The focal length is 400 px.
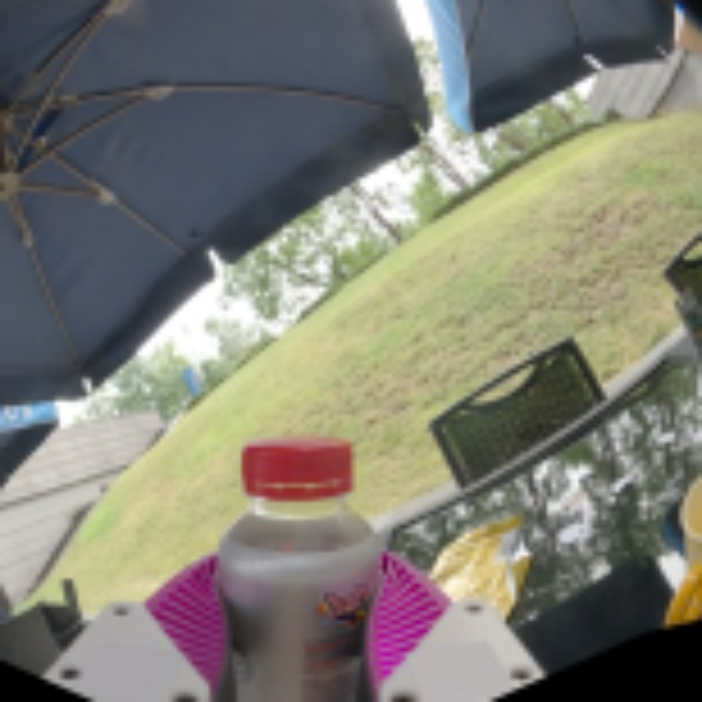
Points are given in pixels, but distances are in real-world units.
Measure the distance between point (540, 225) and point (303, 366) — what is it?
11.210ft

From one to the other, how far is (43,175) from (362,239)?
456.4 cm

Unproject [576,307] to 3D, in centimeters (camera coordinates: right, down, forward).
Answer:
(200.0, -41.7, 308.0)

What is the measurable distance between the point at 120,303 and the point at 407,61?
1881 millimetres

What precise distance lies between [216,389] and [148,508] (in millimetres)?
2092

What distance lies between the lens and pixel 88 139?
1135 millimetres

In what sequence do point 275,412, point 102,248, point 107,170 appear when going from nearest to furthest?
point 107,170, point 102,248, point 275,412

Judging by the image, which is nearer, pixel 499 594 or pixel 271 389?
pixel 499 594

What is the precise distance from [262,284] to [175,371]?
1951mm

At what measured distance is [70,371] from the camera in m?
2.073

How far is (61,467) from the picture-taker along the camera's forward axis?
552.7cm

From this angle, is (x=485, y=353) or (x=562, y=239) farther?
(x=562, y=239)

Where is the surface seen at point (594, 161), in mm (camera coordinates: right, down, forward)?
(3564, -2726, 4304)

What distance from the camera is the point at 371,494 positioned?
2968 millimetres

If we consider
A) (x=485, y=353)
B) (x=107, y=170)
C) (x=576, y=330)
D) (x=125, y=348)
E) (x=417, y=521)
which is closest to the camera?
(x=417, y=521)

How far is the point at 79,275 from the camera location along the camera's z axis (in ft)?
5.421

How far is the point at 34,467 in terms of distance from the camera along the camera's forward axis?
5.435 meters

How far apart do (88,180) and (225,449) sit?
12.778ft

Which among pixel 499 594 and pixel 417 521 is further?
pixel 417 521

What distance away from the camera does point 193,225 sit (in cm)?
180.2

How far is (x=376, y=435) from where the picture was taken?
3.416 m

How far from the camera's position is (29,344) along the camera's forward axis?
1.690 m

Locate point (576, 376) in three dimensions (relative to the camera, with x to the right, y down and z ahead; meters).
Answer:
(0.600, 0.051, 0.927)
